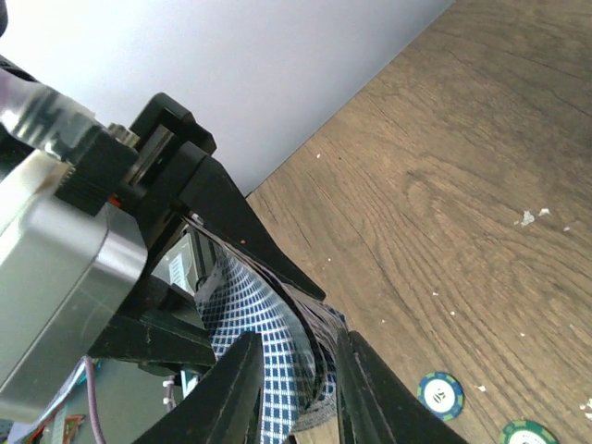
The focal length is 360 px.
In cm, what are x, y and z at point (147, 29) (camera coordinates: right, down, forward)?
(-20.8, -27.3, 50.7)

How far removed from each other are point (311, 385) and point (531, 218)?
0.329 meters

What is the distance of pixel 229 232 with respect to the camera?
13.4 cm

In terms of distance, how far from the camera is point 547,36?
420mm

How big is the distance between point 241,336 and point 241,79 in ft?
1.890

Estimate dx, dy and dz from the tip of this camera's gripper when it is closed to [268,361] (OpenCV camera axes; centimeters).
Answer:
(-0.9, 0.8, 1.4)

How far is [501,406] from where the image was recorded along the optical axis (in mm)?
292

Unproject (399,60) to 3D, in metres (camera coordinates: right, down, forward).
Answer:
(0.166, -0.255, 0.567)

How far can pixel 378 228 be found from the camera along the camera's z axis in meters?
0.447

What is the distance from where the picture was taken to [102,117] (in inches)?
22.07

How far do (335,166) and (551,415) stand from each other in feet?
1.257

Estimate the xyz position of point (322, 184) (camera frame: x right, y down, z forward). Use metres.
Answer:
(0.043, -0.056, 0.546)

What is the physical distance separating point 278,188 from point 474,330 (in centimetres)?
37.5

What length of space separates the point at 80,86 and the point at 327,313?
567 mm

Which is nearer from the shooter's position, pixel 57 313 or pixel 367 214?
pixel 57 313

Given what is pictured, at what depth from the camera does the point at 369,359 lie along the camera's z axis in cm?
7.5

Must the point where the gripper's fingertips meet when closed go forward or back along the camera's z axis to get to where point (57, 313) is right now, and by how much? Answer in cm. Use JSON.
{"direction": "back", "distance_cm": 2.7}

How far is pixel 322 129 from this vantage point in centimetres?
60.8

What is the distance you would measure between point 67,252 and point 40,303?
1.1cm

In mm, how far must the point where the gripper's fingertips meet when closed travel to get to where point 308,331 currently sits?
13

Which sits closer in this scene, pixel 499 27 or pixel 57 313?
pixel 57 313

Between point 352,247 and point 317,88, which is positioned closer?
point 352,247

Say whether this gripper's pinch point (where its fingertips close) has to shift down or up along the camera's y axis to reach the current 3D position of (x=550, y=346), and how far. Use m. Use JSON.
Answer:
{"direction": "down", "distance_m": 0.066}

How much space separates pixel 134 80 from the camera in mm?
543

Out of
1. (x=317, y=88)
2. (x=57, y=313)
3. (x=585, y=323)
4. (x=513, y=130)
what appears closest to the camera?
(x=57, y=313)

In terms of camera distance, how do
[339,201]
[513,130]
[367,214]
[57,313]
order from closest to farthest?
[57,313]
[513,130]
[367,214]
[339,201]

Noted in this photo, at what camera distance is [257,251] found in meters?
0.139
